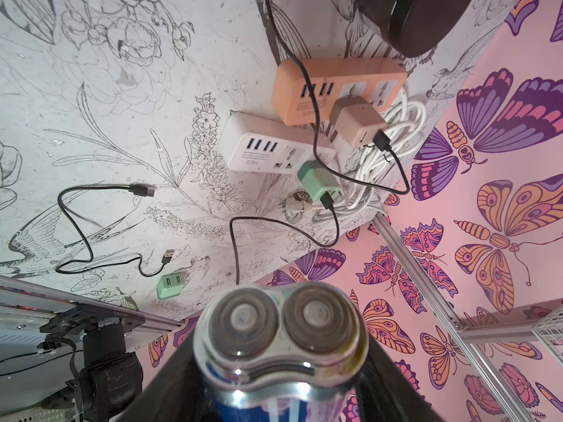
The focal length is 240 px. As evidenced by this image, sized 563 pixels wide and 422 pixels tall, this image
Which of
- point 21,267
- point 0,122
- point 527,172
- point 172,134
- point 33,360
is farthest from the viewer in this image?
point 33,360

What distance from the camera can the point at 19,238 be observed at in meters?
0.240

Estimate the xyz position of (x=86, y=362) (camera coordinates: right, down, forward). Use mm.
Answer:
(-334, 244, 409)

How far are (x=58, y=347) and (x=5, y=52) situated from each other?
0.534 m

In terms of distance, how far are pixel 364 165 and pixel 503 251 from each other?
37.1 centimetres

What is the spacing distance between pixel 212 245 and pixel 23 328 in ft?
0.962

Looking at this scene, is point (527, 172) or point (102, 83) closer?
point (102, 83)

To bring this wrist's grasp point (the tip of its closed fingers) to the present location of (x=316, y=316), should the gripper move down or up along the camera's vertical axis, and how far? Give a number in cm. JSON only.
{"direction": "up", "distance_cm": 1.9}

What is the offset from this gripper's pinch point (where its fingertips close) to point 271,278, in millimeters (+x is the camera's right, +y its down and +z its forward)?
(-36, 164, 707)

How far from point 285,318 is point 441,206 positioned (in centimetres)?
67.5

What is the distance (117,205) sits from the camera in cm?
26.5

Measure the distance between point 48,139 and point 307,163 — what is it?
0.252 metres

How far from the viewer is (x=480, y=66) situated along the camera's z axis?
40.6 centimetres

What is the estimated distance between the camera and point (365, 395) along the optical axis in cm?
7.5

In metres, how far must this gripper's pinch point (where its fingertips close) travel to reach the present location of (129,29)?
0.200

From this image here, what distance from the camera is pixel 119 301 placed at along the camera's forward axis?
17.35 inches

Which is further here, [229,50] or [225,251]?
[225,251]

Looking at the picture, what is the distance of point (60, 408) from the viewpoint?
2.249 ft

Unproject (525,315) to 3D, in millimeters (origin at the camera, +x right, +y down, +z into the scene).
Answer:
(536, 215, 523)

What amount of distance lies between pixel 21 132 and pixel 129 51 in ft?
0.322

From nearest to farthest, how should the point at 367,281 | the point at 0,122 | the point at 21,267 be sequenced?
the point at 0,122
the point at 21,267
the point at 367,281

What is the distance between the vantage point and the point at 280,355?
0.220ft

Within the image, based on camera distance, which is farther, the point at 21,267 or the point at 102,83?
the point at 21,267

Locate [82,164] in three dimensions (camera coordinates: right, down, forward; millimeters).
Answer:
(-178, -39, 211)

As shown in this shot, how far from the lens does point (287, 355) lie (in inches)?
2.64

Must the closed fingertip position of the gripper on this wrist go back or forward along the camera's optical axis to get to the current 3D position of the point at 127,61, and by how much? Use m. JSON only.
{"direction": "forward", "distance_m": 0.072}

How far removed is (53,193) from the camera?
220 millimetres
